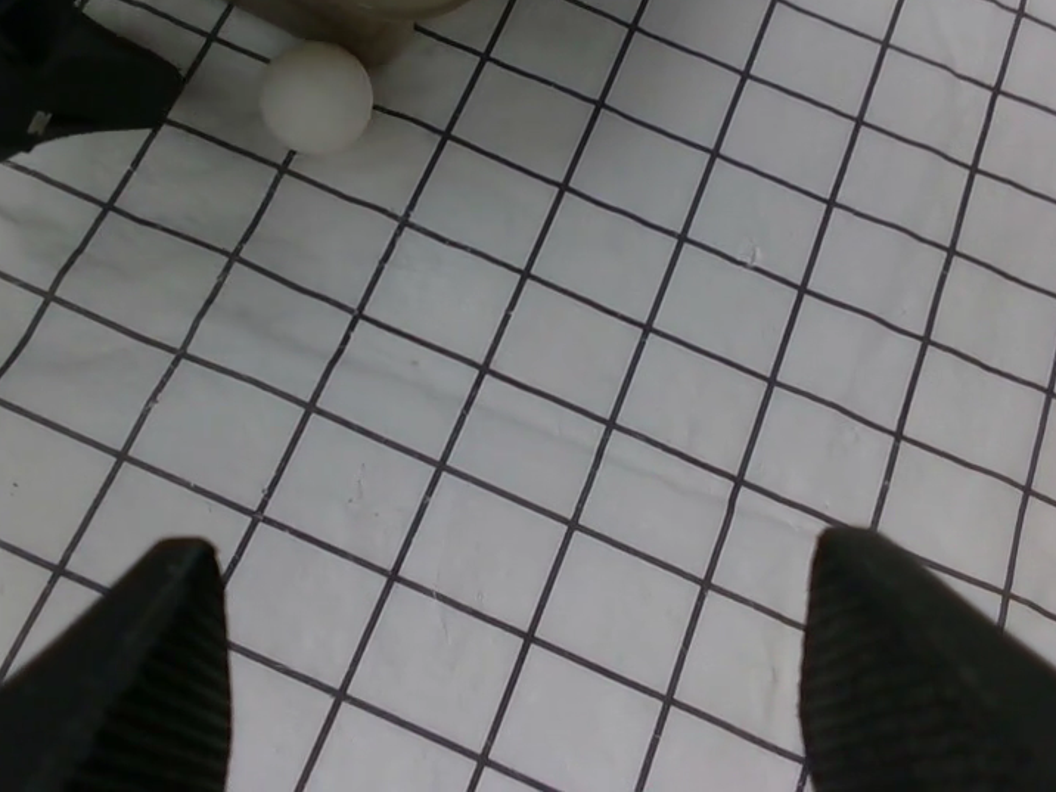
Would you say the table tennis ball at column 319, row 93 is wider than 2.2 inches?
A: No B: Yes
A
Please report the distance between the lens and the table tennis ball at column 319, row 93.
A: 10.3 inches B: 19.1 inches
B
